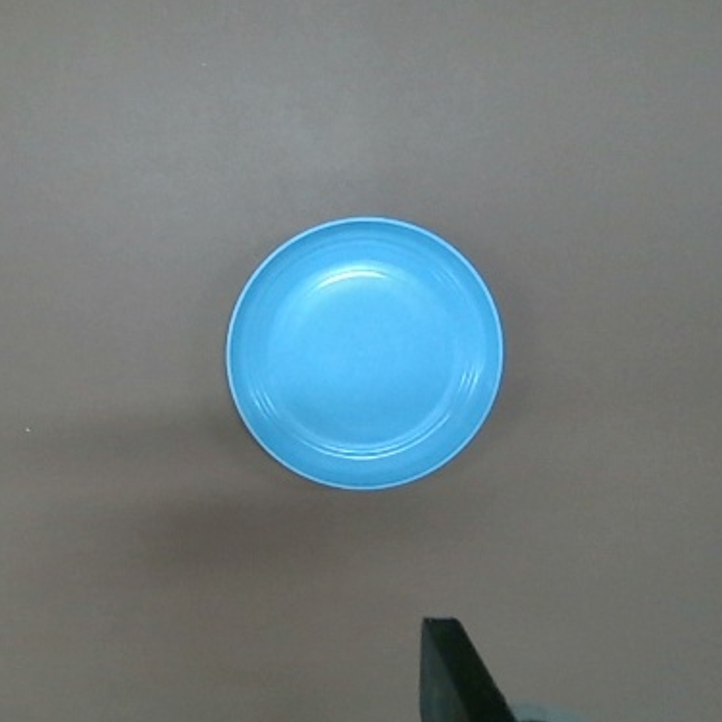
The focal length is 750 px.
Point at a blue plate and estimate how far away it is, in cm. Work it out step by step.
Location: (366, 326)
Edge pixels: (228, 353), (501, 353)
Span in pixels = 501 - 228 = 273 px
Physical span ≈ 19.6 cm
Depth = focal length * physical span / span in pixels = 750 * 19.6 / 273 = 53.8 cm
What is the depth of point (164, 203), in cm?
54.8
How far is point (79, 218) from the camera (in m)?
0.55
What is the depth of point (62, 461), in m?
0.57
